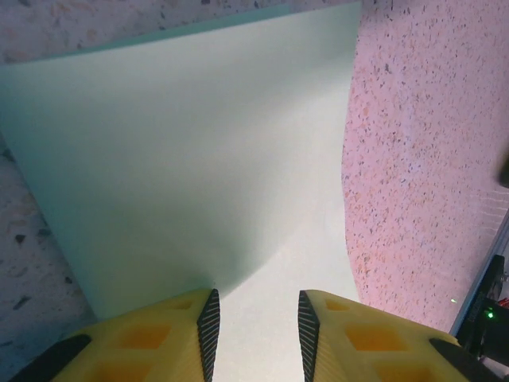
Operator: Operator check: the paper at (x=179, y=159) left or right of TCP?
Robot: left
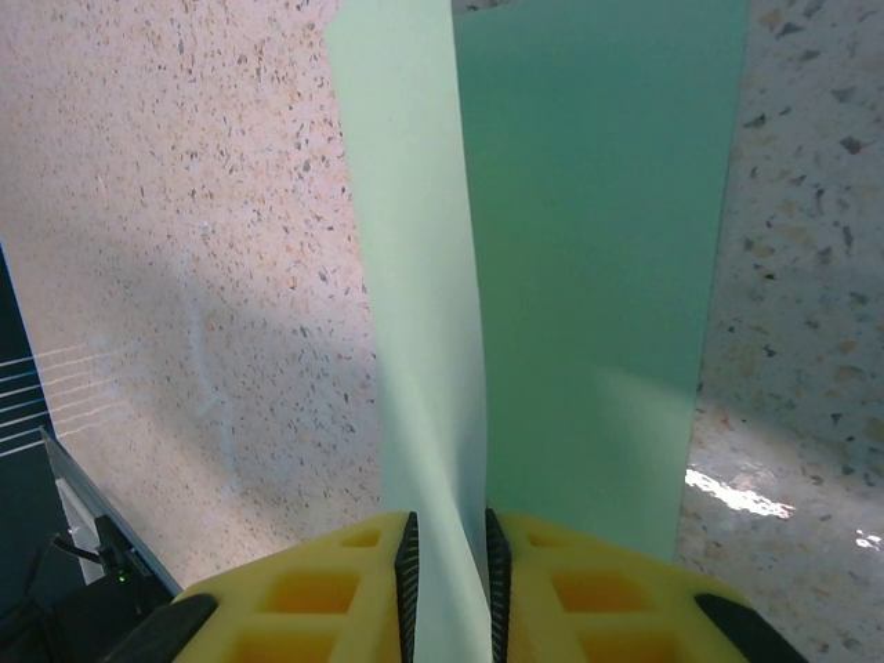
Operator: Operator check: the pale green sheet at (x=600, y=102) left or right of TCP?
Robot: right
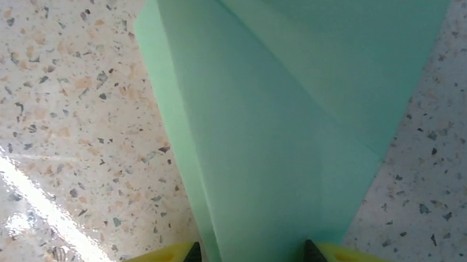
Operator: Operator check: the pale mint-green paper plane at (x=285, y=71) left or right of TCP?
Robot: right
